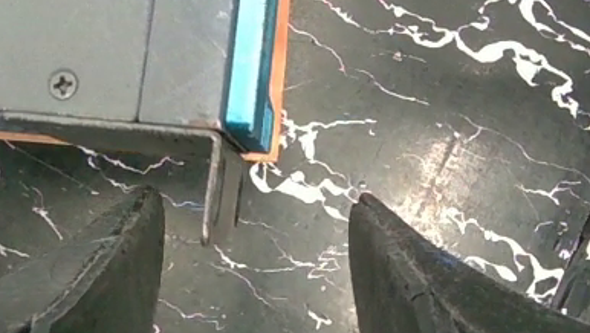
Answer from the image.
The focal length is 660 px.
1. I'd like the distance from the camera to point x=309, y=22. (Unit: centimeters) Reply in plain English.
The z-distance from the camera to point x=309, y=22 is 45.1 cm.
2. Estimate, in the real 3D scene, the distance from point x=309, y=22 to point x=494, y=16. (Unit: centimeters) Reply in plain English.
The vector from point x=309, y=22 to point x=494, y=16 has a length of 13.0 cm.
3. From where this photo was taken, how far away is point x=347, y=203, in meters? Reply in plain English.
Point x=347, y=203 sits 0.441 m from the camera.
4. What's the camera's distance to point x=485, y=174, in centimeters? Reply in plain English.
The z-distance from the camera to point x=485, y=174 is 45.2 cm.
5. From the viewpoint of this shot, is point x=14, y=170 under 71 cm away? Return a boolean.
true
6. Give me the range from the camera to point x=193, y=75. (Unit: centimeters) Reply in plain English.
In camera coordinates, point x=193, y=75 has a depth of 11.5 cm.
